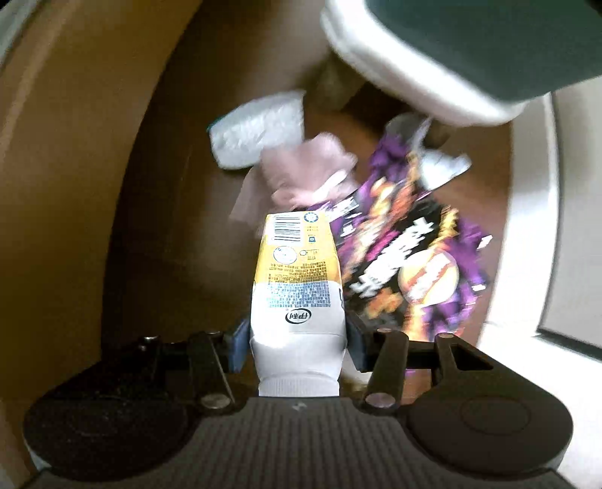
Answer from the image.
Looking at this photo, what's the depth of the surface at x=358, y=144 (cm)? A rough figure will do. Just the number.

33

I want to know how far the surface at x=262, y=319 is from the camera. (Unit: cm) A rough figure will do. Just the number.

12

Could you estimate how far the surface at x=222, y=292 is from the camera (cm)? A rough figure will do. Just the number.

31

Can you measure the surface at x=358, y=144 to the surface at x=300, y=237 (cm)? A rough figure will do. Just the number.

23

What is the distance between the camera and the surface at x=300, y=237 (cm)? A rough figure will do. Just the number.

15

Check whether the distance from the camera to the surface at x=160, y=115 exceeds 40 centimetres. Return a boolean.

false

